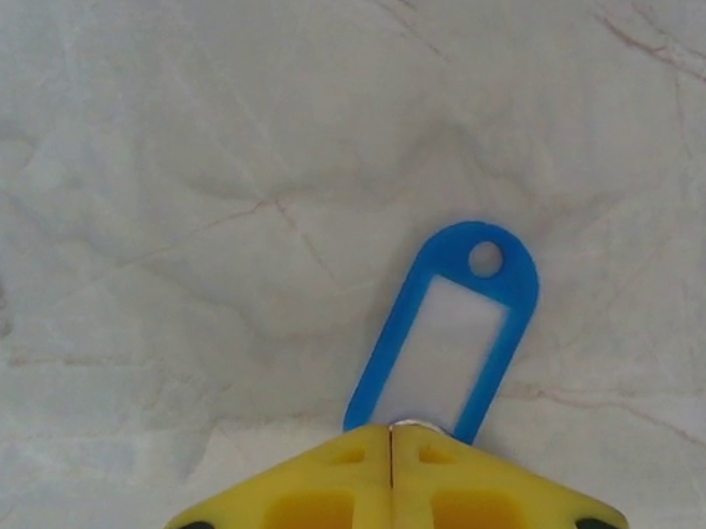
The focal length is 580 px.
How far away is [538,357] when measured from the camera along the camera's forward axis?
0.331 feet

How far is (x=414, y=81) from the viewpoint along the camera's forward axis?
94mm

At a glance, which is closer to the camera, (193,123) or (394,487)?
(394,487)

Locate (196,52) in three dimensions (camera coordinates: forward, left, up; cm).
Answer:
(9.5, 2.6, 3.5)

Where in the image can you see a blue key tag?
(442, 345)

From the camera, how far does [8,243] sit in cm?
10.2

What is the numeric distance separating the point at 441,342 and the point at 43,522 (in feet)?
0.263

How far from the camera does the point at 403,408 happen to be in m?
0.104

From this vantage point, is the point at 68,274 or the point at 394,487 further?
the point at 68,274

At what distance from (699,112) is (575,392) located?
53mm

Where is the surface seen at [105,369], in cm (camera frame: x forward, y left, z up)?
(10.5, 4.4, -1.8)

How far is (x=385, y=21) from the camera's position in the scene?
93 millimetres

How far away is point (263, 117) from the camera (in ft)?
0.317

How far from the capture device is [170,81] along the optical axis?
0.316 ft

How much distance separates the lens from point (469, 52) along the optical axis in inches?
3.67

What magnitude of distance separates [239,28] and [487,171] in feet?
0.155
